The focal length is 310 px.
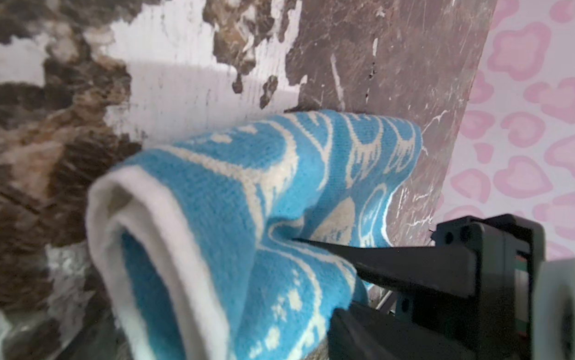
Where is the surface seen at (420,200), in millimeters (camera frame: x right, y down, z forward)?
(189, 25, 522)

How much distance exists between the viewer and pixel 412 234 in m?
0.541

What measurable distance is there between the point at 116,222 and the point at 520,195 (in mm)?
761

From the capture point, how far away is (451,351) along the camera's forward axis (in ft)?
0.490

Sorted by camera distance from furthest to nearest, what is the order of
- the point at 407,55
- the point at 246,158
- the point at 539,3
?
the point at 539,3 > the point at 407,55 > the point at 246,158

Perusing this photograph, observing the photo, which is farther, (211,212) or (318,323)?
(318,323)

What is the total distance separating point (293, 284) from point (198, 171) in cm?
5.7

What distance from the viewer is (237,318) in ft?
0.277

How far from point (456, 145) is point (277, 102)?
0.660 metres

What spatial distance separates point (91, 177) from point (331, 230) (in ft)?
0.462

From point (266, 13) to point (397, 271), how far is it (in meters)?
0.122

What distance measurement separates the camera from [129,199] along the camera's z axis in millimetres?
72

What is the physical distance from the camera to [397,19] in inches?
9.16

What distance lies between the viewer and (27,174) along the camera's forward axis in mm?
64

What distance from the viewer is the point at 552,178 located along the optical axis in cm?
65.7

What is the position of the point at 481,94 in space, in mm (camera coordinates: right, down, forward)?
(354, -155, 672)

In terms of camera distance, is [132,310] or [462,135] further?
[462,135]

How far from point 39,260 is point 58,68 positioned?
0.048 metres

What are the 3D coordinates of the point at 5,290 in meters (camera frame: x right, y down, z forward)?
(-0.071, 0.027, 0.067)

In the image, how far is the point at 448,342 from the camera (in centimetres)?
15.1

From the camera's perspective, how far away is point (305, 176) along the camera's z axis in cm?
13.1

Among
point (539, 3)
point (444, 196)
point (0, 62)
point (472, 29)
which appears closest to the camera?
point (0, 62)

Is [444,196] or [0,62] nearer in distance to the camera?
[0,62]
